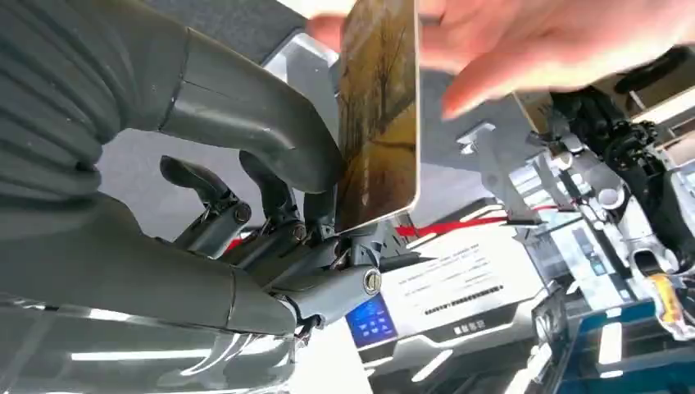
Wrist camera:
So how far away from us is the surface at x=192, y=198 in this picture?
That's 244.9 centimeters.

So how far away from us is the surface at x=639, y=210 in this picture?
That's 134.7 centimeters.

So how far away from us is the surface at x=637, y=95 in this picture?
That's 200.3 centimeters.

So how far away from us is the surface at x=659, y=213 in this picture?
That's 138.7 centimeters.

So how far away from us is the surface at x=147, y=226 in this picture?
That's 257.0 centimeters.

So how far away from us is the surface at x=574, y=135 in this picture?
That's 151.2 centimeters.

